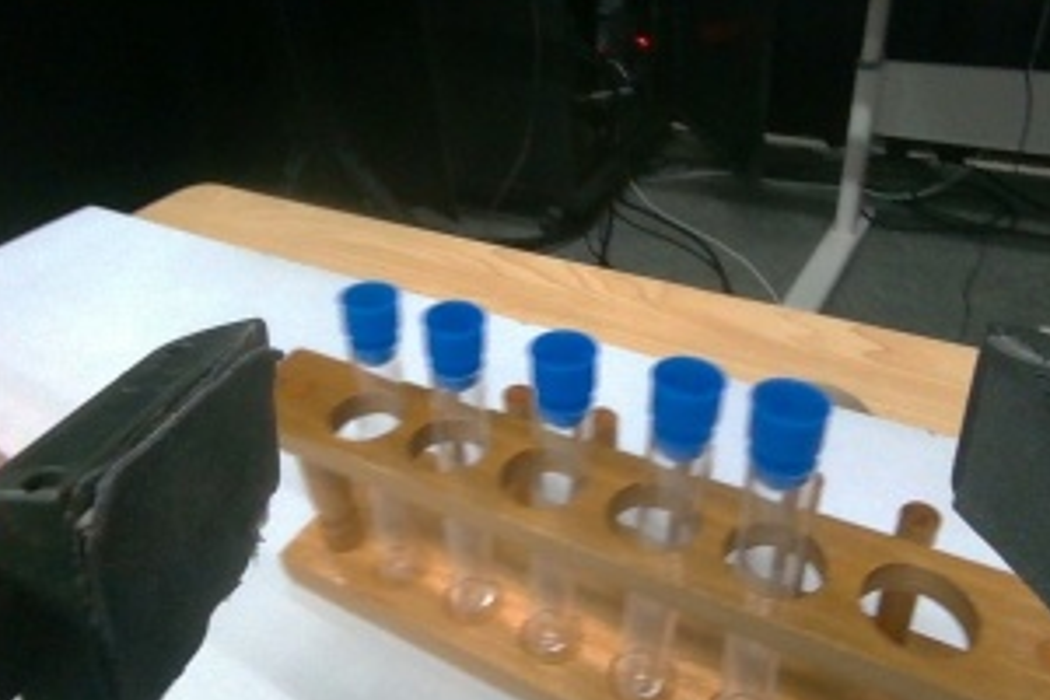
Input: How wide must the gripper open to fit around the blue cap at (789, 400)?
Output: 0.6 in
Input: What is the longest dimension of the blue cap at (789, 400)?
Output: 0.9 in
Input: Find the distance between the blue-capped test tube at (561, 351) and the blue cap at (789, 400).
Output: 2.0 in
